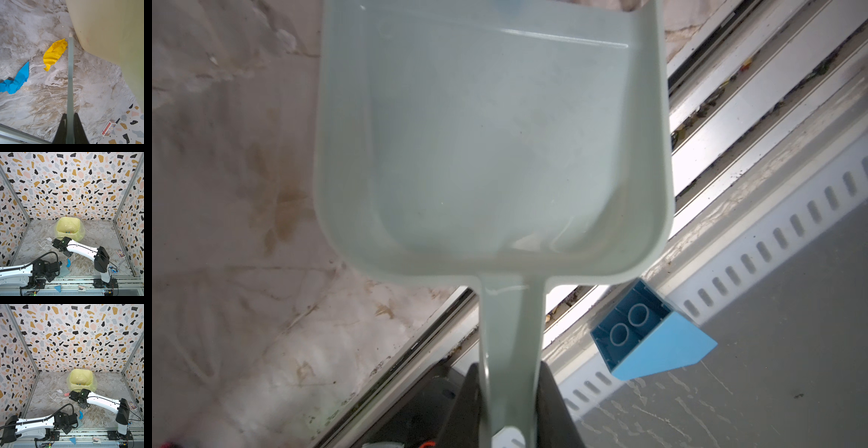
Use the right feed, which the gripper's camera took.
axial distance tip to the pale grey-green dustpan seen at column 493, row 136 - 2.1 inches
the blue toy brick seen at column 648, row 341 distance from fingertips - 3.5 inches
Wrist camera up/down from the tool axis toward the pale grey-green dustpan seen at column 493, row 136 - up
